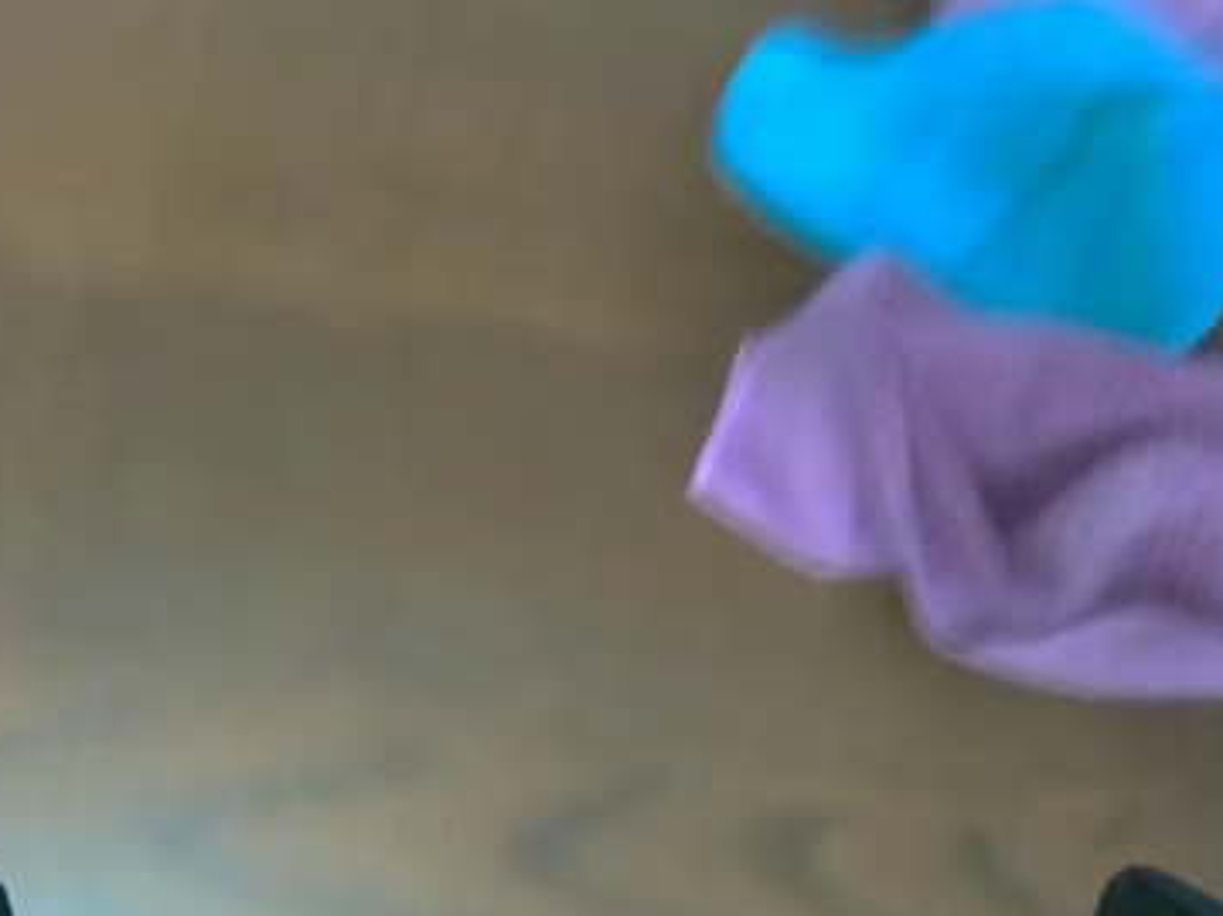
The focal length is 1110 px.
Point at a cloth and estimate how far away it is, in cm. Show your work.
Pixel: (1081, 488)
Endpoints: (972, 665), (1065, 330)
Span in pixels = √((1065 - 972)² + (665 - 330)²) = 348 px
Physical span ≈ 13.1 cm
Depth = focal length · physical span / span in pixels = 1110 · 13.1 / 348 = 41.8 cm
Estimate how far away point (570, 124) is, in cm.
49.6
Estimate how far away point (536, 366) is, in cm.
46.7
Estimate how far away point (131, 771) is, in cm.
41.9
